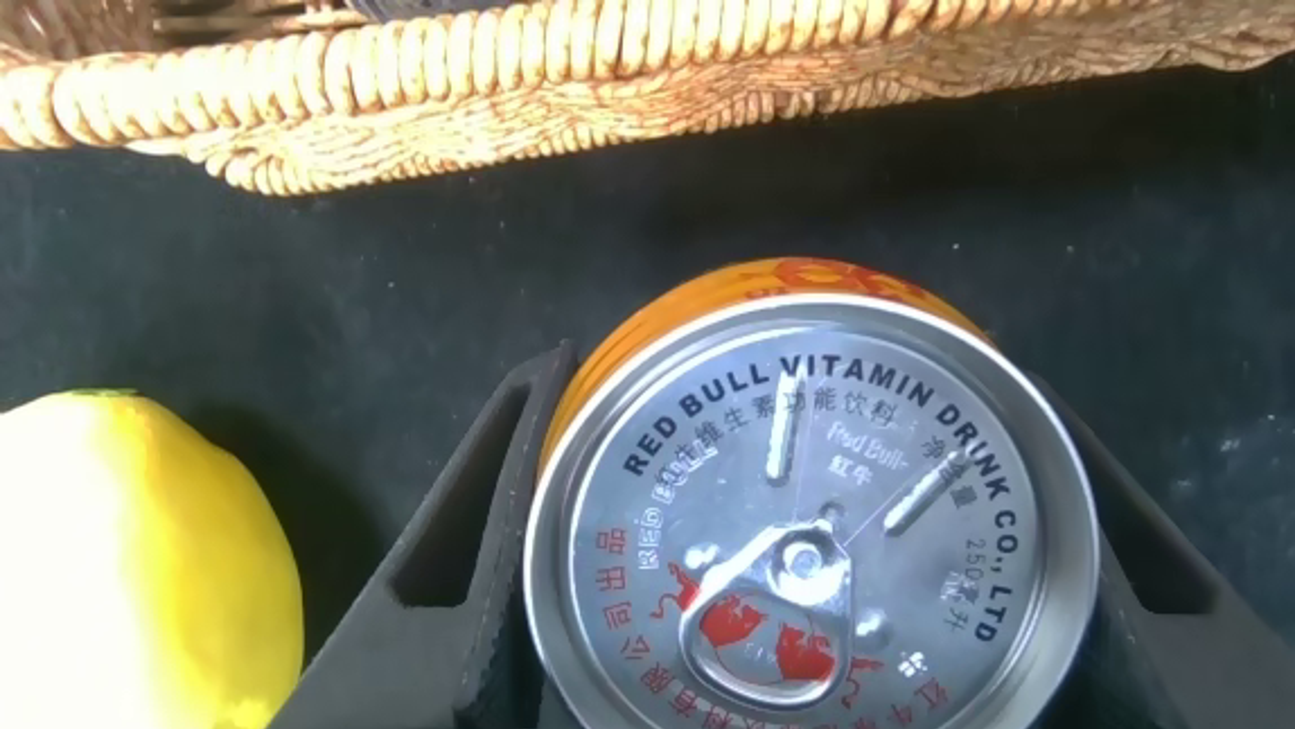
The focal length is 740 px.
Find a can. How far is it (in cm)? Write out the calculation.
Location: (808, 572)
Edge pixels: (529, 530), (1097, 530)
Size in pixels = 1097 - 529 = 568 px
Actual size ≈ 6.7 cm
Depth = focal length · actual size / size in pixels = 740 · 6.7 / 568 = 8.7 cm
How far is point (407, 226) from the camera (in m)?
0.146
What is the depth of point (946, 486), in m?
0.087
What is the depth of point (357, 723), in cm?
7.2
